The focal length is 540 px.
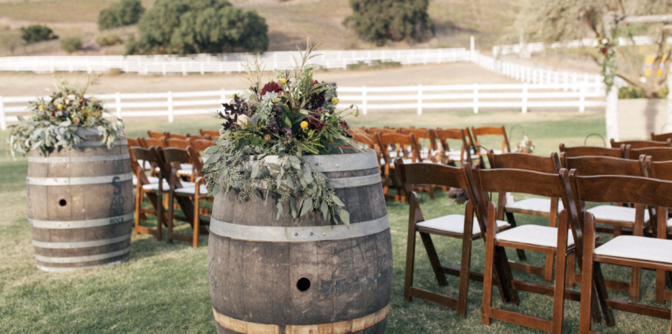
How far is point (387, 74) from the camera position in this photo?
117ft

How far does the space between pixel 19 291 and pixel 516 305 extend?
364cm

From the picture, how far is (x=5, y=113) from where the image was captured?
20328mm

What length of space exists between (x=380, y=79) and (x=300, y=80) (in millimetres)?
31308

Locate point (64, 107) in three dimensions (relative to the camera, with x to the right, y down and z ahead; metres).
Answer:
(-2.24, -0.49, 4.43)

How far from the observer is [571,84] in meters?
20.2

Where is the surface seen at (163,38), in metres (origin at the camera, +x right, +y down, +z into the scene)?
(-14.96, -11.10, 46.56)

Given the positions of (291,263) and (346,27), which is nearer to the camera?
(291,263)

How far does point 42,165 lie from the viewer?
433 cm

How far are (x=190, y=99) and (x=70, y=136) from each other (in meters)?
24.1

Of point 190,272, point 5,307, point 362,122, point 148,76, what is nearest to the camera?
point 5,307

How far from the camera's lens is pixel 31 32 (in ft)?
191

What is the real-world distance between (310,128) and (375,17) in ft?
189

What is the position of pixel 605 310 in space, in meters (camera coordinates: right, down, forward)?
(1.59, 0.85, 3.17)

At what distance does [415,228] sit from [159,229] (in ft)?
9.93

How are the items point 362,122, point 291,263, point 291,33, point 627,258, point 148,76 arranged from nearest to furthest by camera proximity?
1. point 291,263
2. point 627,258
3. point 362,122
4. point 148,76
5. point 291,33

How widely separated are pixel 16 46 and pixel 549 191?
2441 inches

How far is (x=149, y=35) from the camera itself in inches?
1826

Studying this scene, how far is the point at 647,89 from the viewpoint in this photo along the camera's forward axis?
14.7 metres

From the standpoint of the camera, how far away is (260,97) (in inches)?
98.0

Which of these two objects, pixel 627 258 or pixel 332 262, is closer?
pixel 332 262

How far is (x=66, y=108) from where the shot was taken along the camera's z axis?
4426 mm

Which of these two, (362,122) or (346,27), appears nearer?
(362,122)
